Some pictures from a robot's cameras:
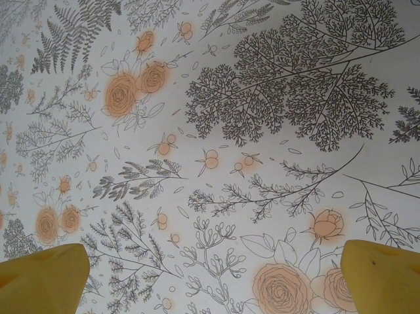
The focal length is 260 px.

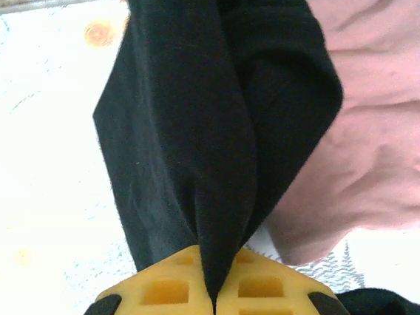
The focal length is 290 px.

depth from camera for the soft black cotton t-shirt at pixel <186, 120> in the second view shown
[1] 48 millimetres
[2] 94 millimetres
2
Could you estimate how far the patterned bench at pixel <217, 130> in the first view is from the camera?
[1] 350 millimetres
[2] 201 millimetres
2
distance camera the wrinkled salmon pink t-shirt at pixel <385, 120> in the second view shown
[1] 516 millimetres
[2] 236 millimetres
2
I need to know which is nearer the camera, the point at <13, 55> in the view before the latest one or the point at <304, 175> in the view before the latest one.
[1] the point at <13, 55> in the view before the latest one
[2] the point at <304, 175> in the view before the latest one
2
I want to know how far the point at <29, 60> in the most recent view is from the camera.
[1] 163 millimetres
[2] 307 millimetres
2
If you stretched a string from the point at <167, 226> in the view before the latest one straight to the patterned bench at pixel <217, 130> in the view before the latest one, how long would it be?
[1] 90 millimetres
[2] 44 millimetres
1
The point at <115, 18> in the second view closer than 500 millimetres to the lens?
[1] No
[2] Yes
2
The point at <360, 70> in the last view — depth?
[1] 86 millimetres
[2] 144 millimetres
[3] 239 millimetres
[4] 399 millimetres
3
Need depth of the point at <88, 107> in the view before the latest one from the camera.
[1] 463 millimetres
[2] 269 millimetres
2
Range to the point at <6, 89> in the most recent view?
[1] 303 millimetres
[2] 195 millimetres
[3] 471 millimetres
1
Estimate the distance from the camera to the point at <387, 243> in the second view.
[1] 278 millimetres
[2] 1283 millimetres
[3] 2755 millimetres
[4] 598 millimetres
1
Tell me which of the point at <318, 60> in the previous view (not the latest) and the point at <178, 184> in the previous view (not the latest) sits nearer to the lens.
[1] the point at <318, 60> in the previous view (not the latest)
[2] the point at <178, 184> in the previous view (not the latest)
1
